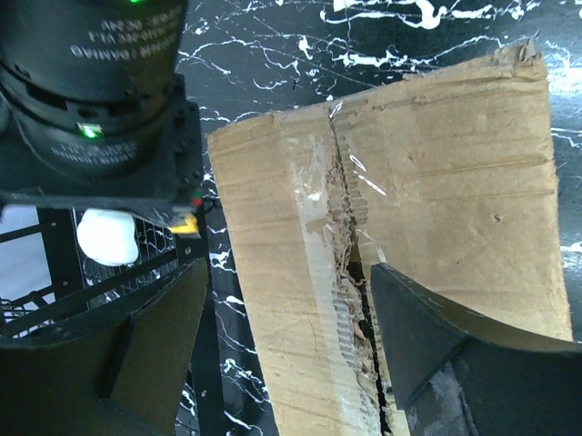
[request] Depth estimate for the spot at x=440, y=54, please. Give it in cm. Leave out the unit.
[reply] 27.7
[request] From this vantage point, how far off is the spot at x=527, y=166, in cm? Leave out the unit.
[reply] 11.8
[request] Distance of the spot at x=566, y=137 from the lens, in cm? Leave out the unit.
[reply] 25.1
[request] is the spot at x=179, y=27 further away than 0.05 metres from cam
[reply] yes
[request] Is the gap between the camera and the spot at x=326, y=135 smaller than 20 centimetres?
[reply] yes
